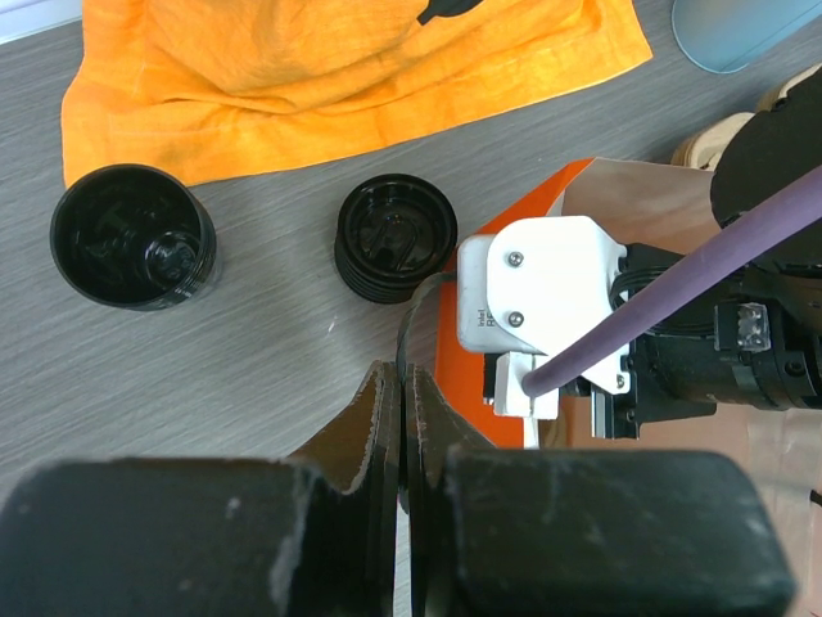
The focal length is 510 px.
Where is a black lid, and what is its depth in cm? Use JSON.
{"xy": [398, 221], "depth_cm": 39.6}
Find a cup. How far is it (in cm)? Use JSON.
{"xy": [132, 237], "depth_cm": 36.6}
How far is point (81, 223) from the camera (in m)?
0.32
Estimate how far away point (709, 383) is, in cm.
19.1
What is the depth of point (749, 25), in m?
0.46
